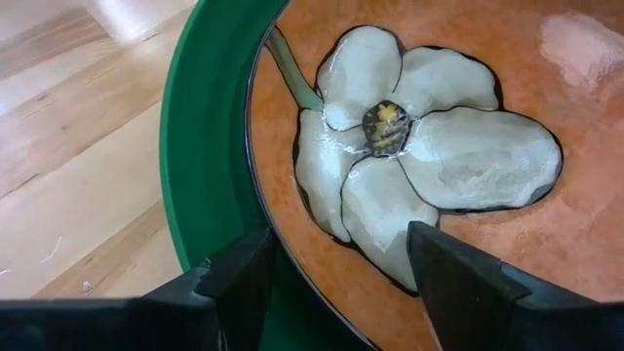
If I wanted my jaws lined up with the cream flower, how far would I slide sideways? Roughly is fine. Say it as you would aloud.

three centimetres right

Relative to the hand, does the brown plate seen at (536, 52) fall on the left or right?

right

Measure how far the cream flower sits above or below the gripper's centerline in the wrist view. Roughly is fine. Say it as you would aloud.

two centimetres up

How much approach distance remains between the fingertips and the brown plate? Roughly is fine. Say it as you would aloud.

seven centimetres

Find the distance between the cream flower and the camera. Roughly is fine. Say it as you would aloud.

fourteen centimetres

